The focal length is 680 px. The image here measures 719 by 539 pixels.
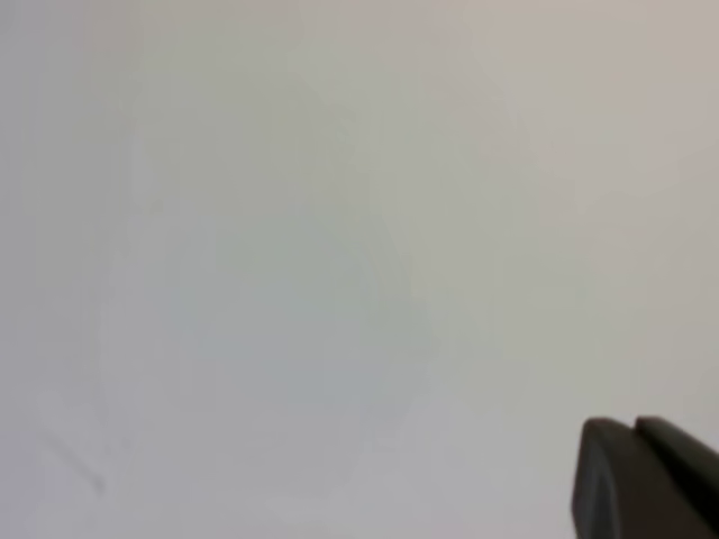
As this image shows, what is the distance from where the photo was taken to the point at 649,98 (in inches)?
20.00

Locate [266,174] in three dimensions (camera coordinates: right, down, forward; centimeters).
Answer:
(-6.1, -8.8, 52.2)

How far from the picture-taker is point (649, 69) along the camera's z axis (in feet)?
1.651

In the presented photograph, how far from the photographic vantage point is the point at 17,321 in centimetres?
54.0

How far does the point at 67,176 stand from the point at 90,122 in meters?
0.044

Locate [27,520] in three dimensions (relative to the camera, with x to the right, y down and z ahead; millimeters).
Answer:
(-260, 188, 561)

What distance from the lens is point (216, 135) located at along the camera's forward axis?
20.33 inches

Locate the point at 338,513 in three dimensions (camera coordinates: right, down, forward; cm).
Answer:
(-0.7, 18.4, 56.2)

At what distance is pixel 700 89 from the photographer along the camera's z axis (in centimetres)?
50.6

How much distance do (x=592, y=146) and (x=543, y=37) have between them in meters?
0.088

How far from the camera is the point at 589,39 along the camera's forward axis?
499mm

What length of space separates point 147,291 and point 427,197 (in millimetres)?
230

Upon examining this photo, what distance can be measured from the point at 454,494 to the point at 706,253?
272 millimetres

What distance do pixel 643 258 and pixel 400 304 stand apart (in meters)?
0.189

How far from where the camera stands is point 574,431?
1.812 feet

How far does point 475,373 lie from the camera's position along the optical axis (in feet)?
1.791

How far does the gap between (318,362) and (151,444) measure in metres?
0.152

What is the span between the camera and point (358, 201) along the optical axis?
526 millimetres
